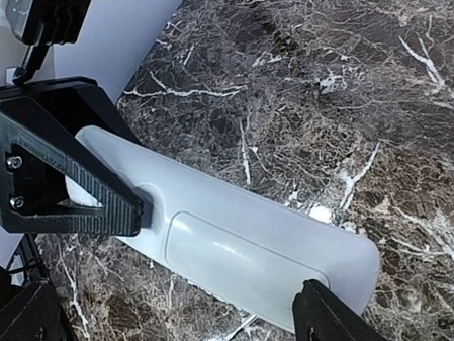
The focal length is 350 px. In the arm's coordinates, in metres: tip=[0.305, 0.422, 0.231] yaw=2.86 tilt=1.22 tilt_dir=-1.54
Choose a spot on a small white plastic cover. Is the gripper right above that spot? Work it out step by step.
Small white plastic cover: at (250, 250)
Where the gripper would land: (232, 309)
Gap right in the picture ≈ 0.015 m
Gap up in the picture ≈ 0.017 m
Picture right, in the arm's axes = (cos(yaw), sin(yaw)) = (cos(2.86), sin(2.86)) = (-0.961, 0.278)
Picture up, in the arm's axes = (-sin(yaw), cos(yaw)) = (-0.278, -0.961)
Move = gap right * picture right + gap up * picture up = 0.015 * (-0.961, 0.278) + 0.017 * (-0.278, -0.961) = (-0.019, -0.012) m
New position = tip + move = (0.305, 0.422) + (-0.019, -0.012) = (0.286, 0.410) m
Distance to move = sqrt((-0.019)^2 + (-0.012)^2) = 0.022 m
Lined up (within 0.02 m)? 0.022 >= 0.02, so no
